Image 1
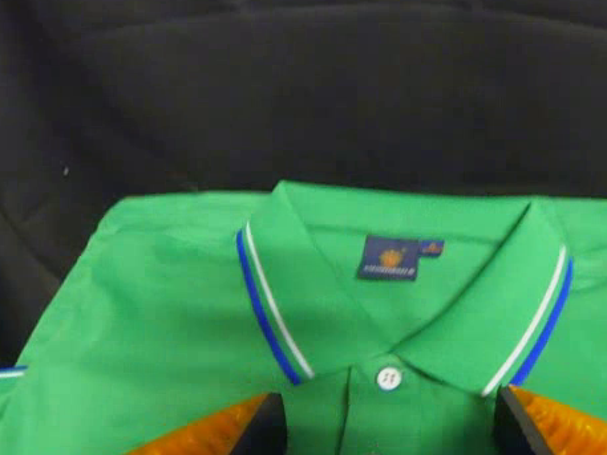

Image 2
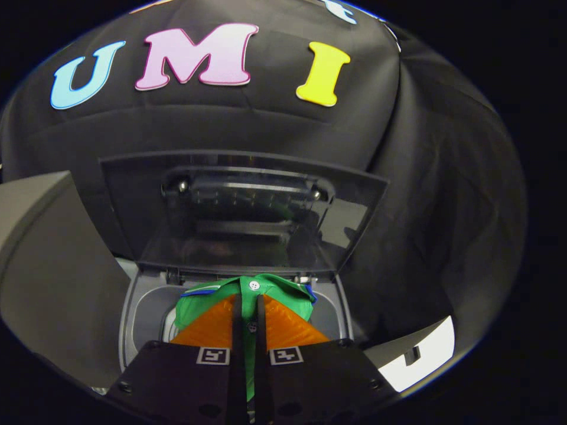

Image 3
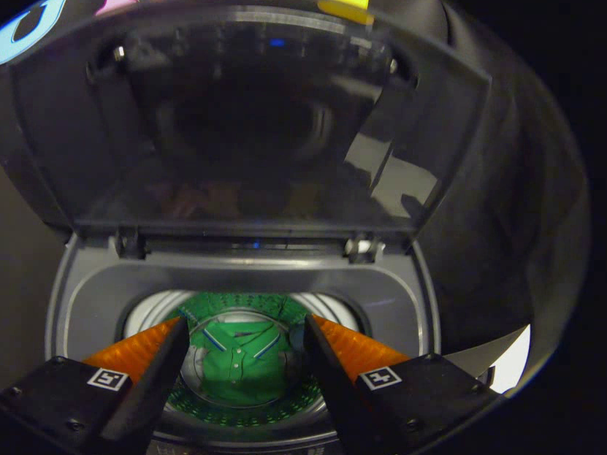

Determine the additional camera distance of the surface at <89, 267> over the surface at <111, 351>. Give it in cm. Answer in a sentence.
Relative to the surface at <111, 351>, the surface at <89, 267> is further back by 8.2 cm.
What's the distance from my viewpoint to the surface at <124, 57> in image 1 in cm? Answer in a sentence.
The depth of the surface at <124, 57> in image 1 is 62.0 cm.
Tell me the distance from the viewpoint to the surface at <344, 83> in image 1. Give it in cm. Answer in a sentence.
The range from the camera to the surface at <344, 83> in image 1 is 63.2 cm.
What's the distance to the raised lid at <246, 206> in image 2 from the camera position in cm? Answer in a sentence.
The camera is separated from the raised lid at <246, 206> in image 2 by 23.4 cm.
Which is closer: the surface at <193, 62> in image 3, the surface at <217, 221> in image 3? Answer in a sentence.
Between the surface at <217, 221> in image 3 and the surface at <193, 62> in image 3, the nearer to the camera turns out to be the surface at <193, 62> in image 3.
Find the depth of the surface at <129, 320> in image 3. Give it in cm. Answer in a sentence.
The surface at <129, 320> in image 3 sits 19.1 cm from the camera.
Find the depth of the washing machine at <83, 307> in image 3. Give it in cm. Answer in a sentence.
The washing machine at <83, 307> in image 3 lies at roughly 13.6 cm from the camera.
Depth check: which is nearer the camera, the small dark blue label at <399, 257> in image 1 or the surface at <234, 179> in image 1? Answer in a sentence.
The small dark blue label at <399, 257> in image 1 and the surface at <234, 179> in image 1 differ in depth, and the closer of them is the small dark blue label at <399, 257> in image 1.
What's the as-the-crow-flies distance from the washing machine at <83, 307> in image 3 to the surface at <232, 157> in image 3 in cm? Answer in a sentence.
From the washing machine at <83, 307> in image 3 to the surface at <232, 157> in image 3 it is 20.7 cm.
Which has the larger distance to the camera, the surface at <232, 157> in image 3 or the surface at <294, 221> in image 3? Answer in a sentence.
Checking the surface at <232, 157> in image 3 against the surface at <294, 221> in image 3, the farther from the camera turns out to be the surface at <294, 221> in image 3.
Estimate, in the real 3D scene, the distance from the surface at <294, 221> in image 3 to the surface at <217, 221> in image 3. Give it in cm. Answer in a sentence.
The direct distance between the surface at <294, 221> in image 3 and the surface at <217, 221> in image 3 works out to 6.8 cm.
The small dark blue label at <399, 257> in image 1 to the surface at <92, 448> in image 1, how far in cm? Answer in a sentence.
Between the small dark blue label at <399, 257> in image 1 and the surface at <92, 448> in image 1, the distance is 17.8 cm.
